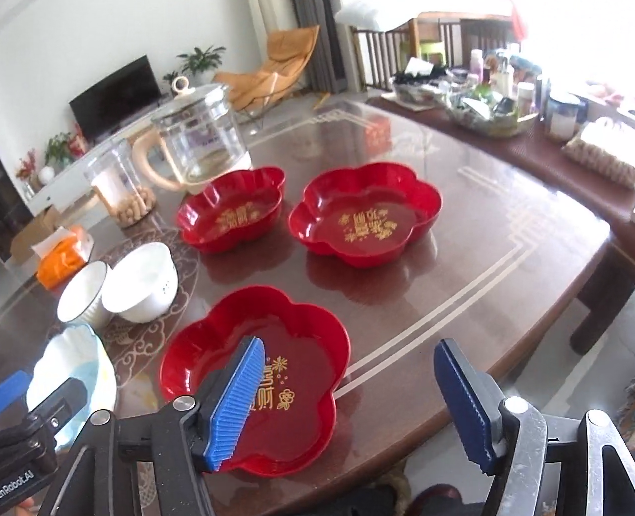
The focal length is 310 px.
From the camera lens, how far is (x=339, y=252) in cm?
31.2

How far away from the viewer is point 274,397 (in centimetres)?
24.7

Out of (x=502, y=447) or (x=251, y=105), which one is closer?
(x=502, y=447)

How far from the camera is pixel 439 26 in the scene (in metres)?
2.00

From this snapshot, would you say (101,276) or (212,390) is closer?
(212,390)

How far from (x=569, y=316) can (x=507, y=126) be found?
22.85 inches

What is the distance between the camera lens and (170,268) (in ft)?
1.12

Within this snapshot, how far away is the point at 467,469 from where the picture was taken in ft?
1.72

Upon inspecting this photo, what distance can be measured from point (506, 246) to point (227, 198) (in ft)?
1.38

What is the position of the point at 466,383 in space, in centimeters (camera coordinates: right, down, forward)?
(4.5, 3.9, 8.2)

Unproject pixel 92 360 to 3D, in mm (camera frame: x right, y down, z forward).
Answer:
(-305, 134, 315)

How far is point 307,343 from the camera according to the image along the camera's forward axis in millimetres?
274

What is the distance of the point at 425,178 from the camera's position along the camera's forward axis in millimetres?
427

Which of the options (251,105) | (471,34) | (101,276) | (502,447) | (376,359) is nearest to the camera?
(502,447)

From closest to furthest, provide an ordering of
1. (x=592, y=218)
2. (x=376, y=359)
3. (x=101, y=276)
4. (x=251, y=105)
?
(x=376, y=359) < (x=592, y=218) < (x=101, y=276) < (x=251, y=105)

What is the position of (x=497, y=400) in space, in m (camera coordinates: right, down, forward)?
(0.051, 0.042, 0.072)

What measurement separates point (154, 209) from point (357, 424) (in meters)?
0.56

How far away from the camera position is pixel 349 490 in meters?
0.20

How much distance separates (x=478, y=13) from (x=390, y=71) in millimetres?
850

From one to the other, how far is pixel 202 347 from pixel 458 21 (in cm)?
343.0

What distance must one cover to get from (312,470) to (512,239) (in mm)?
321

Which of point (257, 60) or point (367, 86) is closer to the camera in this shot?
point (367, 86)

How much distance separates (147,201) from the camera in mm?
564
